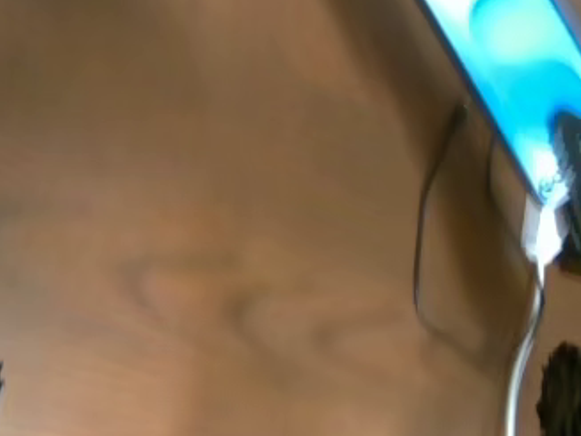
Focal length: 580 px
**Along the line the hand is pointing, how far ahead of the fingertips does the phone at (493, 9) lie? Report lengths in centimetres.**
approximately 27.0 centimetres

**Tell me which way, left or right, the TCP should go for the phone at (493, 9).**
right

